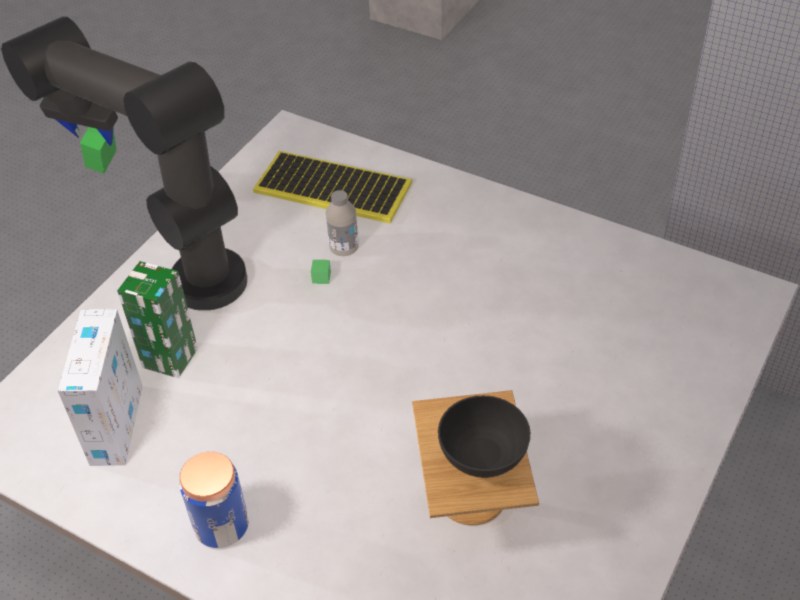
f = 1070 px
I'd like the distance from the camera to the keyboard at pixel (329, 177). Use feet. Return JSON. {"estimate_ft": 7.2}
Is the bottle at pixel (342, 225) nearer than 12 feet to the camera or not? Return JSON. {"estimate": true}
The spot at pixel (371, 186) farther than the spot at pixel (194, 188) by in feet? Return JSON. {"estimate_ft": 1.3}
What's the depth to the spot at pixel (261, 193) in feet? Return JSON. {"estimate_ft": 7.2}
I'd like to know how much farther the block at pixel (320, 271) is than the jar at pixel (214, 499) from where the camera is. Use feet. Return JSON. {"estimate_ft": 1.5}
Does the spot at pixel (207, 252) appear deeper in the image than the spot at pixel (433, 470)? Return JSON. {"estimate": true}
Answer this for the image: the spot at pixel (341, 182) closer to the camera than the spot at pixel (30, 76)? Return JSON. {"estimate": false}
Tell me the distance between the bottle at pixel (342, 225) and the keyboard at pixel (329, 177). Use feet. Return JSON. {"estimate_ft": 0.7}
